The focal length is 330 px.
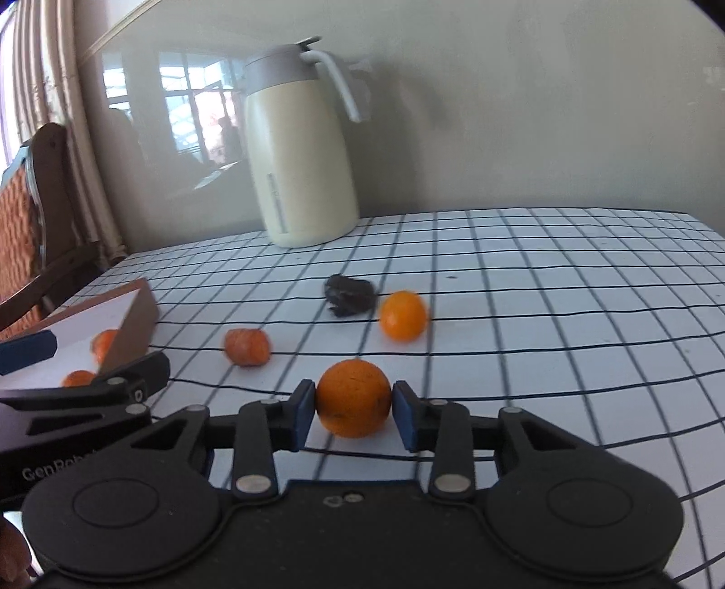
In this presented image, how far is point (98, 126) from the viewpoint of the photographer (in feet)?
1.792

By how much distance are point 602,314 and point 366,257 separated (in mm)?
250

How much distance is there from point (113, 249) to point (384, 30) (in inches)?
29.40

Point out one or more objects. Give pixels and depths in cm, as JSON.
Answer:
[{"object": "orange fruit", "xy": [354, 398], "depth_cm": 12.9}, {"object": "dark fruit", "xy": [349, 295], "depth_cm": 25.7}, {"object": "small orange", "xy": [402, 315], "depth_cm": 21.8}]

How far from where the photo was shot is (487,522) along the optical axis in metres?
0.045

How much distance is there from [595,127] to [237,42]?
60.0cm

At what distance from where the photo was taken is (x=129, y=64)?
0.457 m

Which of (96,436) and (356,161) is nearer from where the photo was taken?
(96,436)

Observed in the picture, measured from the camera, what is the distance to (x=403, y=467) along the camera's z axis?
0.147m

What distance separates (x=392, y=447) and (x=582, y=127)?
0.520 meters

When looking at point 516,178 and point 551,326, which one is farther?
point 516,178

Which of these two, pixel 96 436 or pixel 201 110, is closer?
pixel 96 436

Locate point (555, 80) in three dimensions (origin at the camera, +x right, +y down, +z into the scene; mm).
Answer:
(298, -336, 348)

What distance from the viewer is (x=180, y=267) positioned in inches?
19.11

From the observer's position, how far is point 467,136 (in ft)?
1.427

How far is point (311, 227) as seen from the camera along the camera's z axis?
419mm

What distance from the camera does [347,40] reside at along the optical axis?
0.395 metres

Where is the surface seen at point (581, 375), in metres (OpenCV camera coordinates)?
(0.136, 0.041, 0.166)
